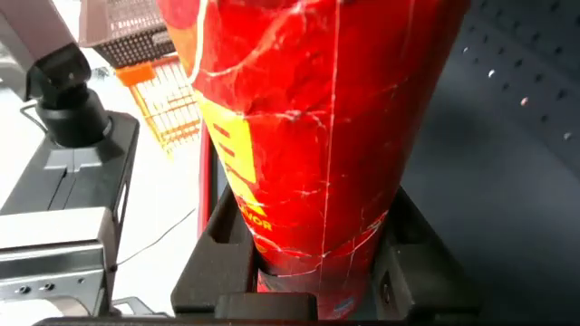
sensor-to-spot at pixel x=72, y=154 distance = 44.6 centimetres
the spot at pixel x=21, y=203 depth estimate = 39.1 centimetres
nearer of the spot at pixel x=68, y=176 and the spot at pixel x=15, y=244 = the spot at pixel x=15, y=244
Euclidean distance the spot at pixel x=21, y=203 to the spot at pixel x=68, y=176 = 6.2 centimetres
less depth (the spot at pixel x=550, y=262 vs the spot at pixel x=206, y=173) = the spot at pixel x=550, y=262
